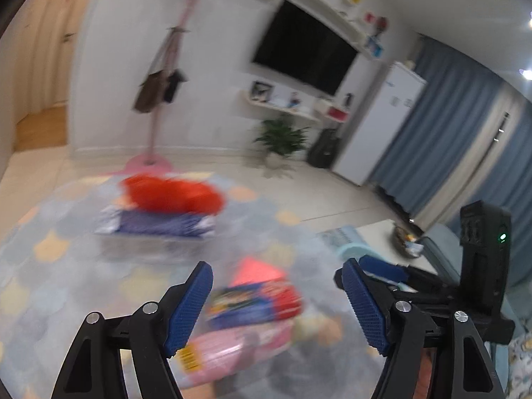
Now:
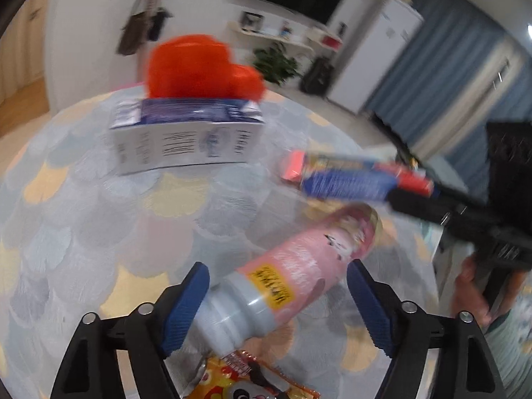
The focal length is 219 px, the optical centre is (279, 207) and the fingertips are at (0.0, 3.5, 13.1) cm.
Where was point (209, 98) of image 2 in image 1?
[171, 214]
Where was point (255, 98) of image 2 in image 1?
[213, 211]
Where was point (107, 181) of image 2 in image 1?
[96, 262]
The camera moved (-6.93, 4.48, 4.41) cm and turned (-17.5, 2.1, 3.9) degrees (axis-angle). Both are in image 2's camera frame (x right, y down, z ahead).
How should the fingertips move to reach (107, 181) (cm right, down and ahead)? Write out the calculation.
In image 1: (96, 262)
Lens distortion: too large to triangulate
Depth ≈ 14.3 cm
Right of the camera ≈ -14.8 cm
Down from the camera ≈ -2.2 cm
From the fingertips = (right, down, depth) - fingertips = (-14.8, -2.2, 14.3) - (0.0, 3.5, 13.1) = (-14.8, -5.7, 1.2) cm
If I closed now, would that point be between the fingertips? no
